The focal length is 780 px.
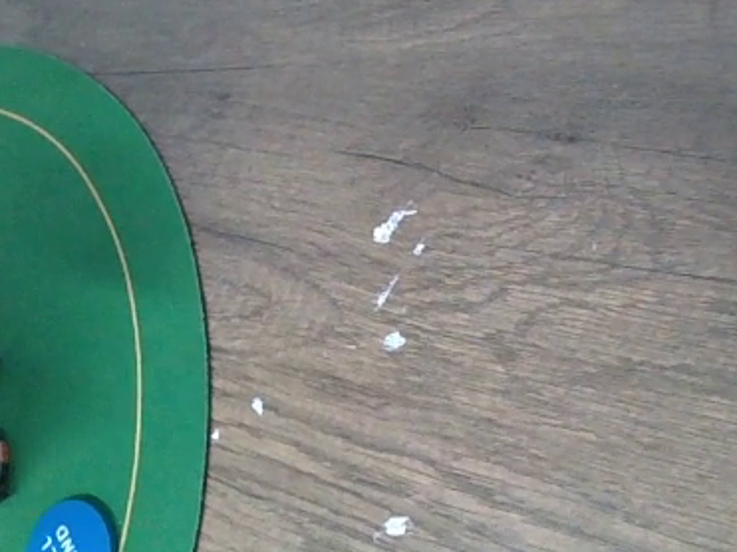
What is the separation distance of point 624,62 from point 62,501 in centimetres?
29.0

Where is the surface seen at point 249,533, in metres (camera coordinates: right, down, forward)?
(-0.045, 0.098, 0.296)

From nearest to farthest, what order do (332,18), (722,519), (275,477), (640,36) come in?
1. (722,519)
2. (640,36)
3. (275,477)
4. (332,18)

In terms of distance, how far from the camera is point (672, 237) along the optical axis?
247mm

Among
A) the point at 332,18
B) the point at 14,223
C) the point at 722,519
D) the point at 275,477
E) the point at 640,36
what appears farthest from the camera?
the point at 14,223

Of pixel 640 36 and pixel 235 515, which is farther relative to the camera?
pixel 235 515

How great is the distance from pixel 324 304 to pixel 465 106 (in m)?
0.095

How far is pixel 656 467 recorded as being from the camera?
228mm

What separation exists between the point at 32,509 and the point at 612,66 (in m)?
0.306

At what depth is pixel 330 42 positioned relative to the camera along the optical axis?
0.348 metres

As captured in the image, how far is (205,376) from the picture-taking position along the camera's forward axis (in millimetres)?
326

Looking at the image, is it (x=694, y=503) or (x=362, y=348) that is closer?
(x=694, y=503)

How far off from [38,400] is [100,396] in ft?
0.127

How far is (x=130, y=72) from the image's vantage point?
0.409 m

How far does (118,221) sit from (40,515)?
135 millimetres

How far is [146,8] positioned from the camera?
1.370 feet

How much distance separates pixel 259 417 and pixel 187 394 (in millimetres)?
38

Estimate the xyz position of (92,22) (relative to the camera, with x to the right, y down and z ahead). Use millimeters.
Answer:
(-144, -133, 436)

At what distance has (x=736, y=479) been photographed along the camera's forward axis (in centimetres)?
21.6

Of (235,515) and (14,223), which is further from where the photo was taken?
(14,223)

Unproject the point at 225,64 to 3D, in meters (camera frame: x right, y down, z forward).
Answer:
(-0.065, -0.098, 0.377)

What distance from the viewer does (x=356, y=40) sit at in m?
0.341

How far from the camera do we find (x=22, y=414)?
37.5cm
